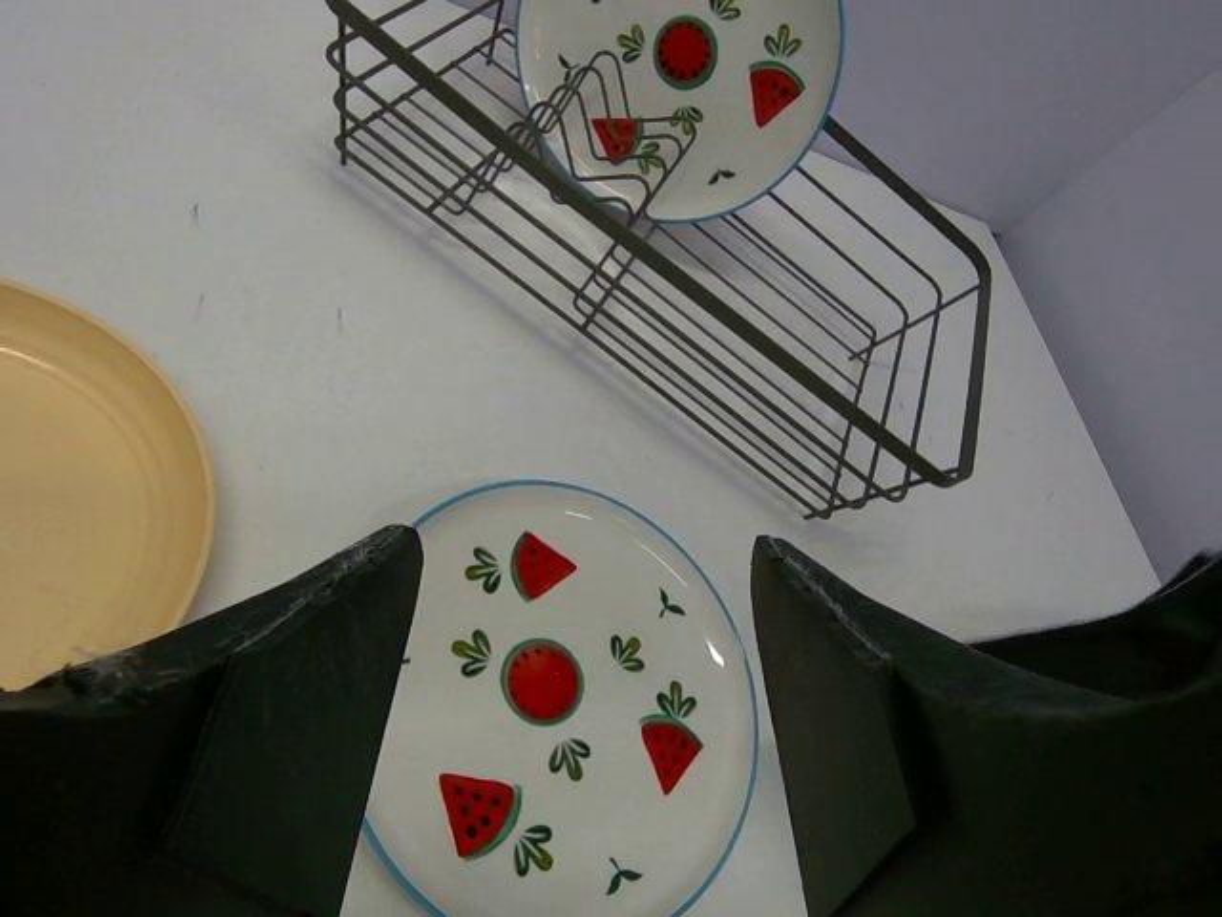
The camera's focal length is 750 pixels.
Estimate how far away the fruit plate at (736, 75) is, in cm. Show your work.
True size ≈ 17.0 cm
Edge pixels: (564, 110), (827, 110)
Size in pixels = 827 - 564 = 263 px
Distance = focal length × true size / size in pixels = 750 × 17.0 / 263 = 48.5 cm
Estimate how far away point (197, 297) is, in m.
0.35
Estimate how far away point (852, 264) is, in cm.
64.3
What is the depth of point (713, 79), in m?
0.47
